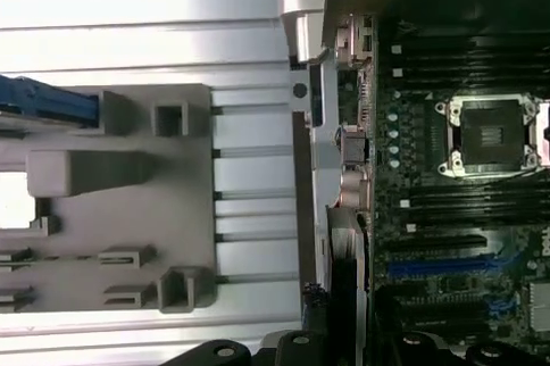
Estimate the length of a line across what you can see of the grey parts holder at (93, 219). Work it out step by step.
Actual size: about 20.4 cm
Opposite edges: (91, 87), (94, 309)
Apparent size = sqrt((94 - 91)^2 + (309 - 87)^2) = 222 px
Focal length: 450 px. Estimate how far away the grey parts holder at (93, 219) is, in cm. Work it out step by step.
Distance from the camera = focal length * actual size / apparent size = 450 * 20.4 / 222 = 41.4 cm
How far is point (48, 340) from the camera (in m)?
0.420
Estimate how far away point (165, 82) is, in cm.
41.6
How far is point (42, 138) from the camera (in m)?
0.405
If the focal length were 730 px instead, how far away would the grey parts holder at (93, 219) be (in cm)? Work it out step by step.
Distance from the camera = focal length * actual size / apparent size = 730 * 20.4 / 222 = 67.1 cm
